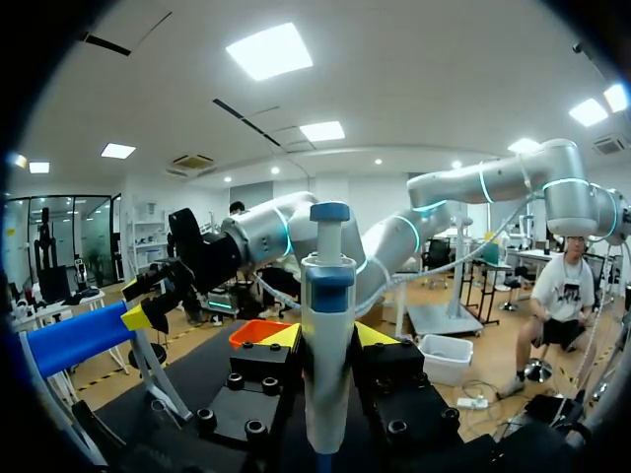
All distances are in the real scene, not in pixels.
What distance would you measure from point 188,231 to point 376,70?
7.067 feet

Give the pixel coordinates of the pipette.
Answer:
(327, 297)

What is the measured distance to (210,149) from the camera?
3.002m

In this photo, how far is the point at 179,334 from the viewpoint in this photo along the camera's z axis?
1.840 m

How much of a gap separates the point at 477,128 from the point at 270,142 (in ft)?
11.148

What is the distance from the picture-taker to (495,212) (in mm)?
4313

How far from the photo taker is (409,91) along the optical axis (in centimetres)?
170.6

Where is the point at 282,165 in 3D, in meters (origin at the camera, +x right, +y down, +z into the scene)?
(-0.923, -1.761, 4.249)

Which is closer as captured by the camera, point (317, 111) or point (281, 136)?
point (317, 111)

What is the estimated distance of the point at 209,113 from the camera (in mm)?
1912

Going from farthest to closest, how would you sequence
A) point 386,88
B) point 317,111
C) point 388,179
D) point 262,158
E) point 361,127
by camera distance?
point 388,179
point 262,158
point 361,127
point 317,111
point 386,88

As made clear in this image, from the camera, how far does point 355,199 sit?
519.8cm

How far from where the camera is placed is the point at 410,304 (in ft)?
9.277

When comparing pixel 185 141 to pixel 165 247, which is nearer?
pixel 185 141

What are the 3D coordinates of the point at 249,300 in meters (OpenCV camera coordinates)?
(-1.063, 0.767, 2.769)

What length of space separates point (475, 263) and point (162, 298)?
2.721 metres

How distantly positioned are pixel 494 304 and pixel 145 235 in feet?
21.976

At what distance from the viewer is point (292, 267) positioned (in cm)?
251.3
